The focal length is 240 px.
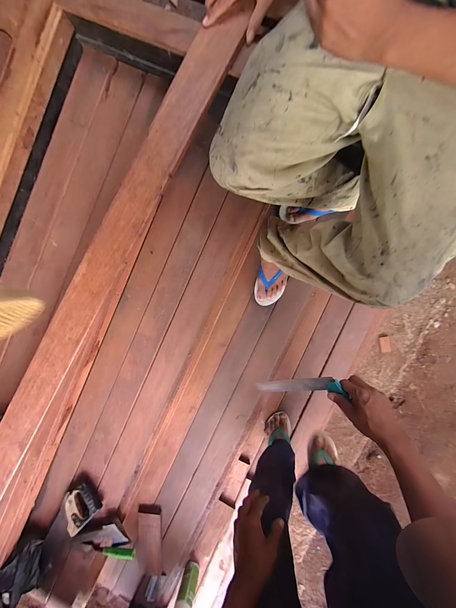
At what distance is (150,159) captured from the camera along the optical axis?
1.655ft

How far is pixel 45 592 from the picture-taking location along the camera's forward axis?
0.85 metres

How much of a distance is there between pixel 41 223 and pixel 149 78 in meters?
0.46

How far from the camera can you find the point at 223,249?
2.408 ft

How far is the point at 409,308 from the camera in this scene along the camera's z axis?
1.02 metres

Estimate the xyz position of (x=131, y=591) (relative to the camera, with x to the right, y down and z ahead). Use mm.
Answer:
(-377, 1124, 950)

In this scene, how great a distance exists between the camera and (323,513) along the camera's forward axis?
1.802 ft

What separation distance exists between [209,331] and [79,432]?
1.824ft

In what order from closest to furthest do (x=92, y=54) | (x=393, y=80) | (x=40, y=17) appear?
(x=393, y=80)
(x=40, y=17)
(x=92, y=54)

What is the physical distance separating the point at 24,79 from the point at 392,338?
142.1cm

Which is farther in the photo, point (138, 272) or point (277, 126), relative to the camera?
point (138, 272)

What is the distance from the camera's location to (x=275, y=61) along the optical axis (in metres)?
0.40

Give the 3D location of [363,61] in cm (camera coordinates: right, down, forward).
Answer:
(19.3, -34.6, 34.7)

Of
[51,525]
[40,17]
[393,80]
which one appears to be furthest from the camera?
[51,525]

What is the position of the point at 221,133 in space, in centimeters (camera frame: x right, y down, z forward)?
(-1.3, -32.1, 45.9)

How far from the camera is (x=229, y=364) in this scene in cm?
87.3

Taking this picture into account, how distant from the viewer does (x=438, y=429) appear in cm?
105.2

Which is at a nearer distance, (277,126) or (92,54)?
(277,126)

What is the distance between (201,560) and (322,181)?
148.6 centimetres

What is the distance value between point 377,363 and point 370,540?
30.29 inches

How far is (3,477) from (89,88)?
989 millimetres

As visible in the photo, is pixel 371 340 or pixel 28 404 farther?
pixel 371 340

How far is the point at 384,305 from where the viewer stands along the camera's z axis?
0.42 m
